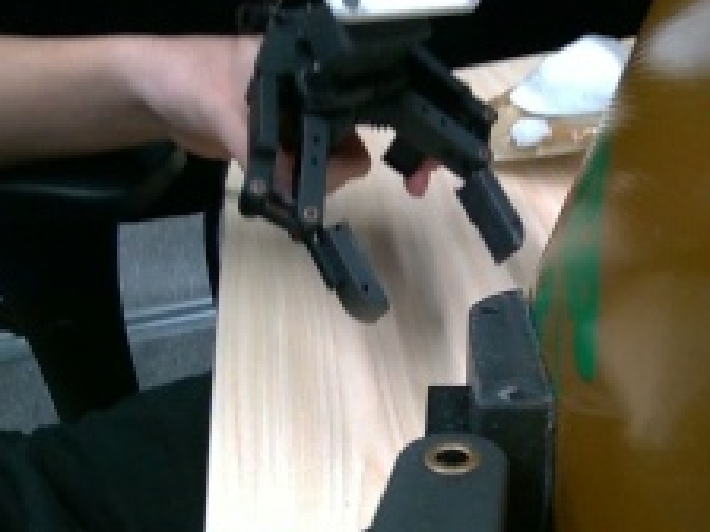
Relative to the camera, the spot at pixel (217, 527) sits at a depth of 28.4 cm.
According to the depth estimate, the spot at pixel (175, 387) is 43.6 cm from the camera.
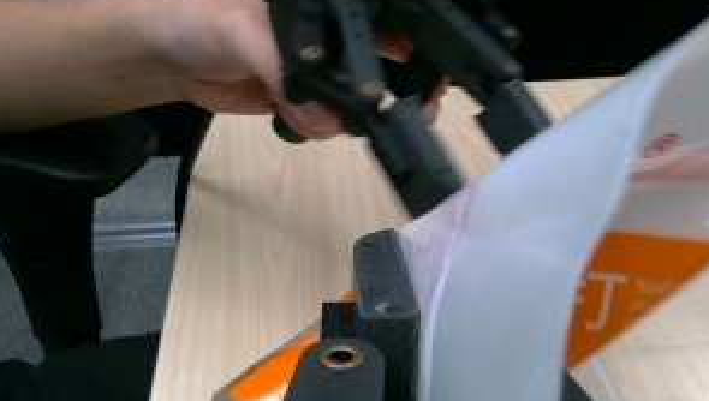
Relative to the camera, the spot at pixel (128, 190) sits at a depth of 138.3 cm.
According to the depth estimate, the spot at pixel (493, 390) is 6.2 cm from the camera.
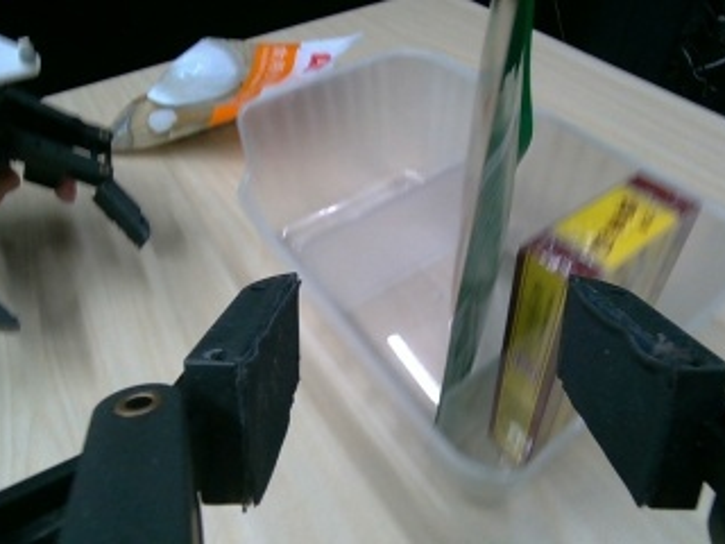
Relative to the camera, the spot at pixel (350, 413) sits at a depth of 24.6 cm.
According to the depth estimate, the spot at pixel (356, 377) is 25.9 cm from the camera.
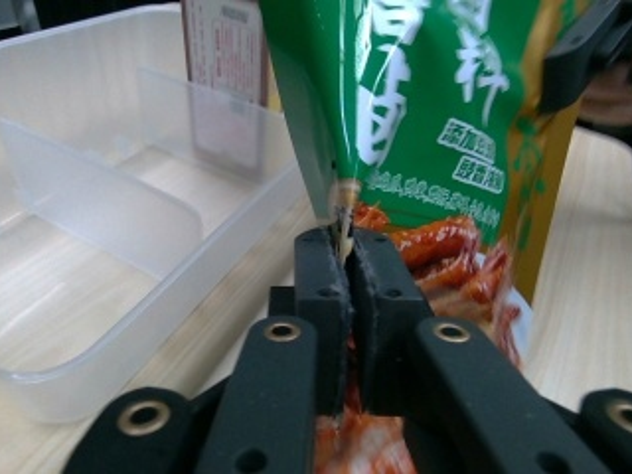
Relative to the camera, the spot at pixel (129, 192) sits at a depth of 19.1 cm.
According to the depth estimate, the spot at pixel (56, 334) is 19.6 cm from the camera.
